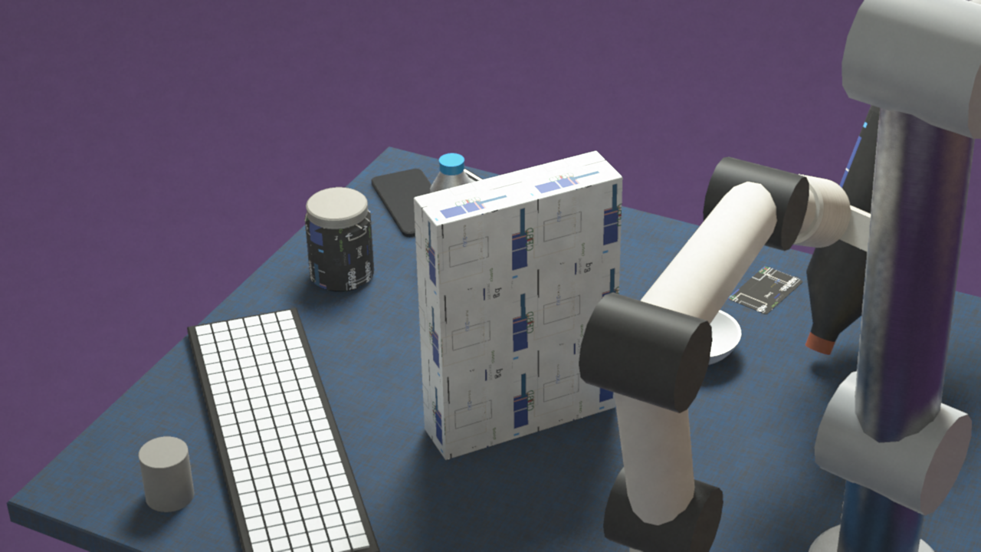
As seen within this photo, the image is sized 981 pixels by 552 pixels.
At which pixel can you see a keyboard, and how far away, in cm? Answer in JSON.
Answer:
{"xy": [278, 438], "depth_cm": 192.9}

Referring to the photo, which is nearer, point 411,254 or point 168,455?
point 168,455

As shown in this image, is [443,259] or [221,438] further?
[221,438]

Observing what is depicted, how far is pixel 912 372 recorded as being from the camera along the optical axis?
1540mm

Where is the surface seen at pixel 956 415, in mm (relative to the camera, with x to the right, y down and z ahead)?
(412, 124, 1595)

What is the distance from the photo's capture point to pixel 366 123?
4163mm

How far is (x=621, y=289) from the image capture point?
216.8 cm

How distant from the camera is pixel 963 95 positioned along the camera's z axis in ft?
4.377

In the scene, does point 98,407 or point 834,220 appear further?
point 98,407

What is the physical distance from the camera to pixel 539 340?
1.883m

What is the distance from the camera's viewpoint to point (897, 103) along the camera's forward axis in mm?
1379

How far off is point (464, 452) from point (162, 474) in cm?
31.8

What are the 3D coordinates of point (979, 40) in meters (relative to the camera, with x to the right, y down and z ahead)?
(0.361, -0.174, 1.329)

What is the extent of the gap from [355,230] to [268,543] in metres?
0.467

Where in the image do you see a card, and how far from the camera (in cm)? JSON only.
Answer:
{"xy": [766, 290], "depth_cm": 216.1}

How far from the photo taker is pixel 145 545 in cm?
181.6

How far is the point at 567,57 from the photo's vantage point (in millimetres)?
4411

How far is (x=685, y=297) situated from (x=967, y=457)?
0.565 metres

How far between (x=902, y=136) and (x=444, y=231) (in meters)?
0.510
